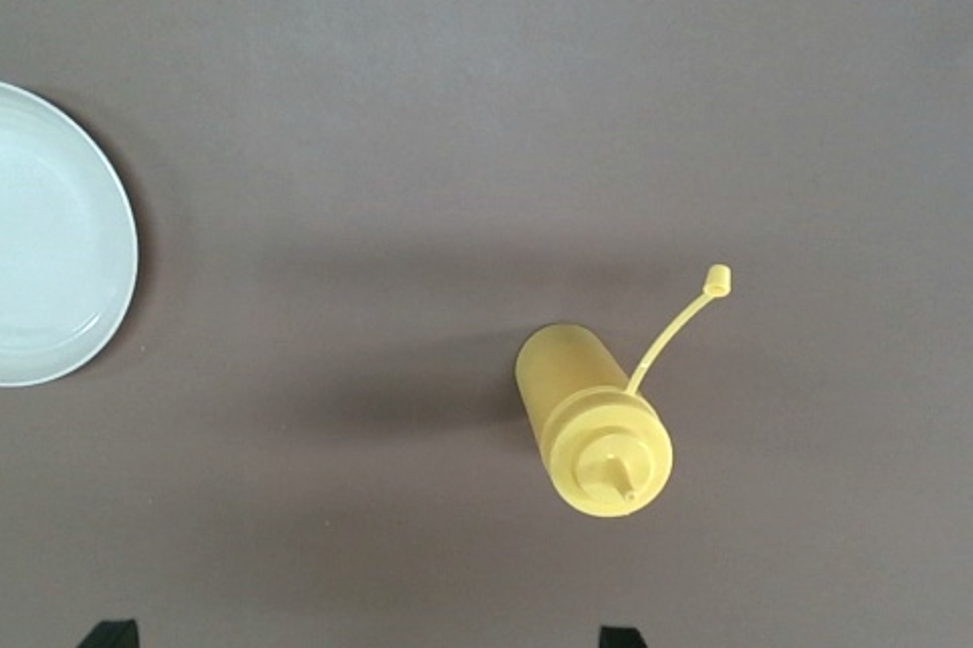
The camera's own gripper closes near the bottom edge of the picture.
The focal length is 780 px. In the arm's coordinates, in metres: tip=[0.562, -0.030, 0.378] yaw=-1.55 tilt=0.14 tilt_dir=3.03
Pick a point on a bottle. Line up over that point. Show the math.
Bottle: at (594, 418)
Where the gripper would land: (415, 306)
Gap right in the picture ≈ 0.090 m
Gap up in the picture ≈ -0.026 m
Picture right, in the arm's axes = (cos(yaw), sin(yaw)) = (cos(-1.55), sin(-1.55)) = (0.021, -1.000)
Picture up, in the arm's axes = (-sin(yaw), cos(yaw)) = (1.000, 0.021)
Move = gap right × picture right + gap up × picture up = 0.090 × (0.021, -1.000) + (-0.026) × (1.000, 0.021) = (-0.024, -0.091) m
Target = tip + move = (0.562, -0.030) + (-0.024, -0.091) = (0.538, -0.121) m
Length of the move = √((-0.024)² + (-0.091)²) = 0.094 m
Lined up before the move (within 0.02 m)? 0.094 ≥ 0.02, so no
